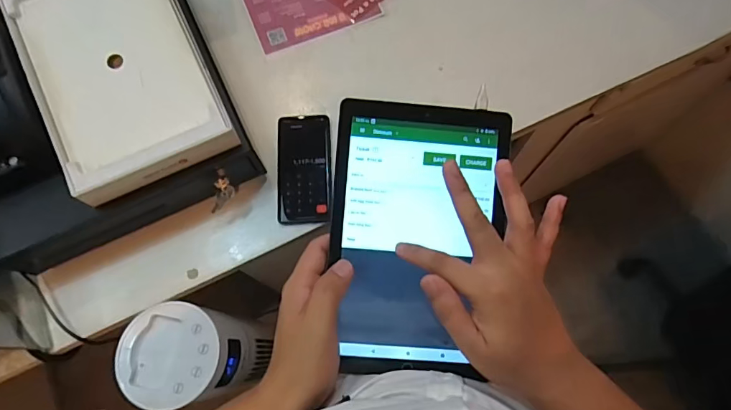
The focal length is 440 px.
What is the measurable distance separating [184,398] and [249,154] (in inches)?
12.49

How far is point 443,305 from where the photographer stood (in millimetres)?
341

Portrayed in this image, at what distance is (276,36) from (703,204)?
1406 mm

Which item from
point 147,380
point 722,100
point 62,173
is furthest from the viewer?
point 722,100

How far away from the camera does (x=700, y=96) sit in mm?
1200

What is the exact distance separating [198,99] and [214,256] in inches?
8.51

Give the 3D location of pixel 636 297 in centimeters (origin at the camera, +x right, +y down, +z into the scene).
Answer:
(81.1, 27.8, 131.8)

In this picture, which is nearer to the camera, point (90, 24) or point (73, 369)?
point (90, 24)

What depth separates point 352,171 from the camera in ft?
1.318

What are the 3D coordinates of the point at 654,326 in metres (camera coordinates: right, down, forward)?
(0.840, 0.354, 1.280)

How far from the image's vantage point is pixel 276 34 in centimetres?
71.9

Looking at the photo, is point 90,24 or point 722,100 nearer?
point 90,24

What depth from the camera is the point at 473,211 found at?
1.157 feet

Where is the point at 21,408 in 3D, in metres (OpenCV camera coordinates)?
(-0.855, 0.507, 1.094)

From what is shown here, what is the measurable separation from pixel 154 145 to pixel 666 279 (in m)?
1.362

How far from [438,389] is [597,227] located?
1.234 m

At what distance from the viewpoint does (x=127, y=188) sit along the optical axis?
52.7 cm

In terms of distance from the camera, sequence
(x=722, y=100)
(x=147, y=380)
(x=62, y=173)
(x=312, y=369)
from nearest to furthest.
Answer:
(x=312, y=369) → (x=62, y=173) → (x=147, y=380) → (x=722, y=100)

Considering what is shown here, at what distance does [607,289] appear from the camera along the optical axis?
138.4cm

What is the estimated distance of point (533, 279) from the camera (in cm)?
35.0

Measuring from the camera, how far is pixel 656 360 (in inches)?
49.95

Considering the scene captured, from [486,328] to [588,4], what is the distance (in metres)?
0.659
